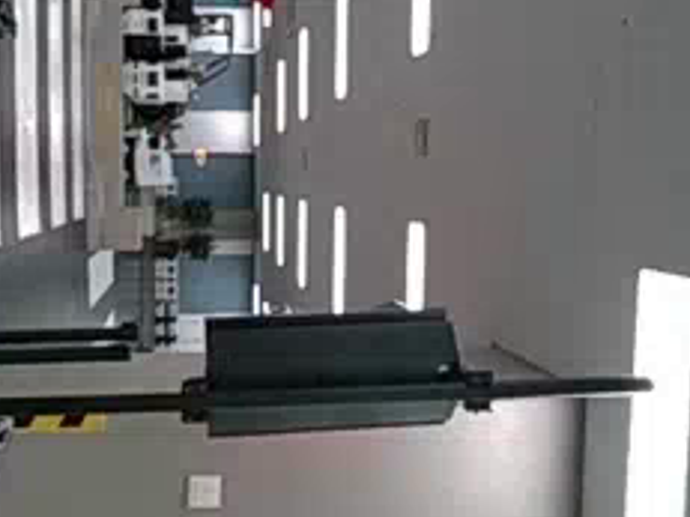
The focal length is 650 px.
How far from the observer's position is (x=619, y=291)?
2.417 metres

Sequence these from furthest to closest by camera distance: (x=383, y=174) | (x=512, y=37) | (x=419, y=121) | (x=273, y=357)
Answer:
(x=383, y=174)
(x=419, y=121)
(x=512, y=37)
(x=273, y=357)

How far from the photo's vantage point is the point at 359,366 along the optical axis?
1.741m

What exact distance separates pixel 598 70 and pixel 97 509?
2.441 m

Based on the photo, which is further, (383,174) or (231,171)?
(231,171)

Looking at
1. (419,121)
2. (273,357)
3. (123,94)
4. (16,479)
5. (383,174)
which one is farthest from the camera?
(123,94)

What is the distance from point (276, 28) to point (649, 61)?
649.8 cm

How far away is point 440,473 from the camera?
2519 mm

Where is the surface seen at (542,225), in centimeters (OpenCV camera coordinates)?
(82.5, -14.5, 290.0)

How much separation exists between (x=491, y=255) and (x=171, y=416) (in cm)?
181.7

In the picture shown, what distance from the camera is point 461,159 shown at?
367.6 centimetres

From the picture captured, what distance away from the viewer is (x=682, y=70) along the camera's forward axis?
6.916 ft

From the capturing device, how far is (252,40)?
27.628 feet

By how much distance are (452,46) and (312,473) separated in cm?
251.7

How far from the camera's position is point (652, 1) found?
87.28 inches

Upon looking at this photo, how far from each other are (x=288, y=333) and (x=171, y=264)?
739.9 centimetres

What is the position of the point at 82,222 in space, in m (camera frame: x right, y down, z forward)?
(-2.295, -0.311, 5.379)

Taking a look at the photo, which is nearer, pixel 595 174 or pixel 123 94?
pixel 595 174

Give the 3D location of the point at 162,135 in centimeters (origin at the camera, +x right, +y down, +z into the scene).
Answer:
(-201.1, -135.2, 687.2)

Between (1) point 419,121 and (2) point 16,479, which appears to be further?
(1) point 419,121

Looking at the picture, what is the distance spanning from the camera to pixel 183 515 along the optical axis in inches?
92.17

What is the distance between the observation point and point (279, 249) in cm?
825.4

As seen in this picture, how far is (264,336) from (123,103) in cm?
535.3
